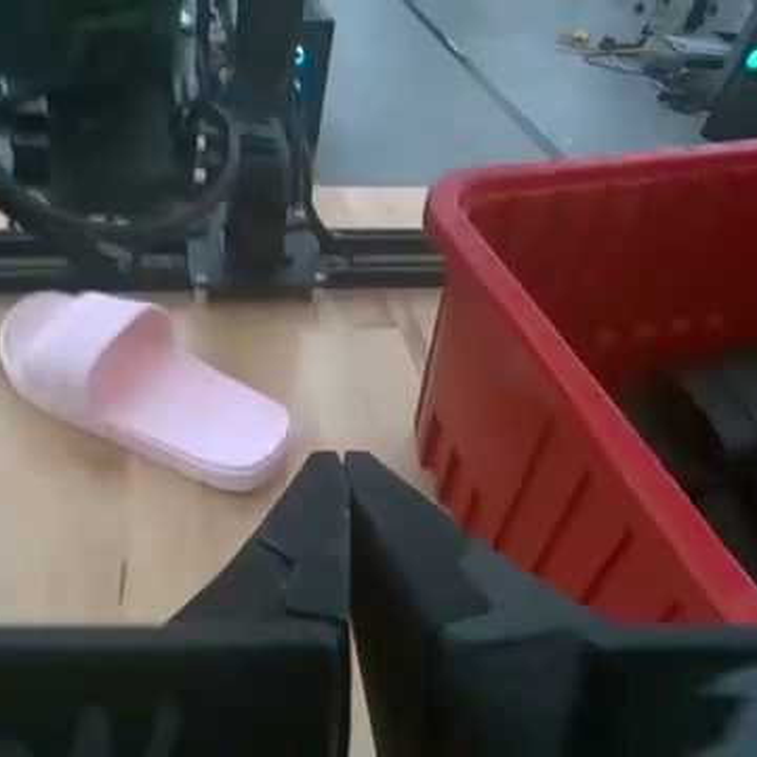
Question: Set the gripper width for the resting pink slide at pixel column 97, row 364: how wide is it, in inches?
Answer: 3.8 in

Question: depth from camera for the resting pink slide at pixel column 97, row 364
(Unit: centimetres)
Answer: 47.0 cm

